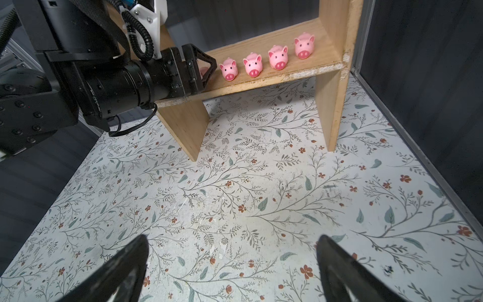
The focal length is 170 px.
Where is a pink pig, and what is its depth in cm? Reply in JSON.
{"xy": [277, 53], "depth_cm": 28.7}
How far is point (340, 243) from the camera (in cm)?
30.1
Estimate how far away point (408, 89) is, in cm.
39.9
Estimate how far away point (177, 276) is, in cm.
35.0
